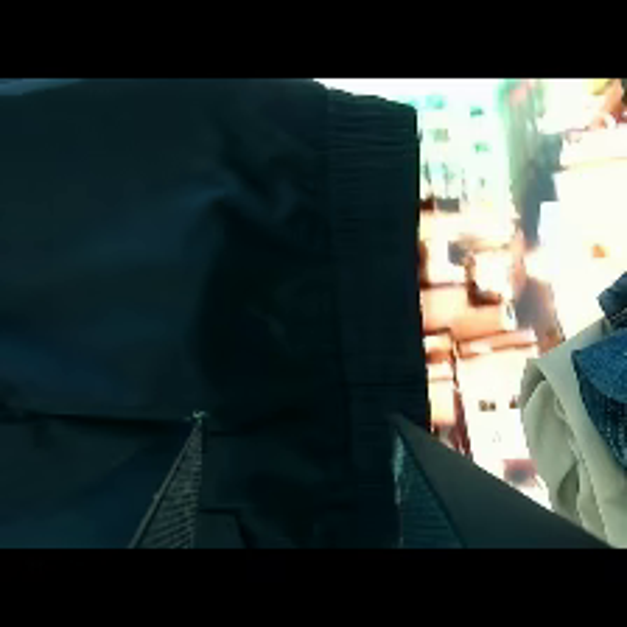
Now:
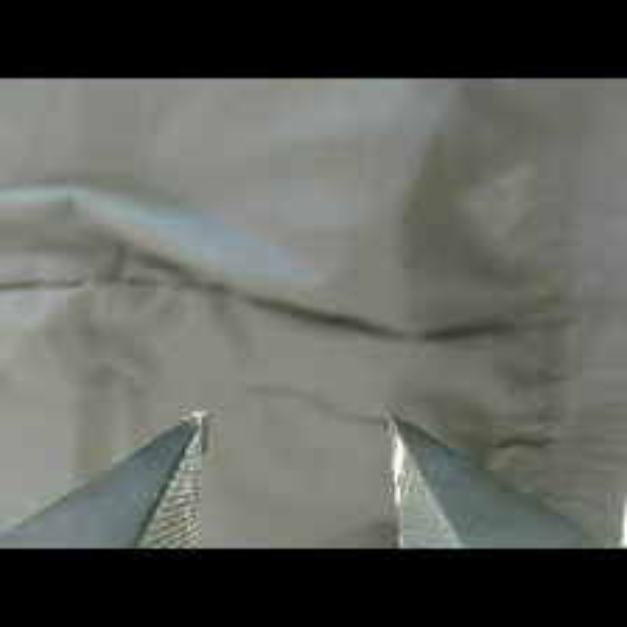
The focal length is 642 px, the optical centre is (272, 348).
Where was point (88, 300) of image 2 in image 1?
out of view
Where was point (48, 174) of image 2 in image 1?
out of view
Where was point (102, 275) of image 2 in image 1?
out of view
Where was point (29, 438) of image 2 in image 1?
out of view
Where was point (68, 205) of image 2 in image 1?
out of view
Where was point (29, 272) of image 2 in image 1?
out of view
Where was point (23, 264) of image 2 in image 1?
out of view
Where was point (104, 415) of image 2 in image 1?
out of view
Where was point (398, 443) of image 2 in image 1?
on the gripper
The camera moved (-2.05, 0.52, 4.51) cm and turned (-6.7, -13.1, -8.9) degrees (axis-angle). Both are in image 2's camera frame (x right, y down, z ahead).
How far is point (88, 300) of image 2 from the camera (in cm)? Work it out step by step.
In image 1: out of view, so can't triangulate
Depth by eye ≈ 45.2 cm
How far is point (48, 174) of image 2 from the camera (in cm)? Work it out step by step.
In image 1: out of view, so can't triangulate
Depth by eye ≈ 45.6 cm
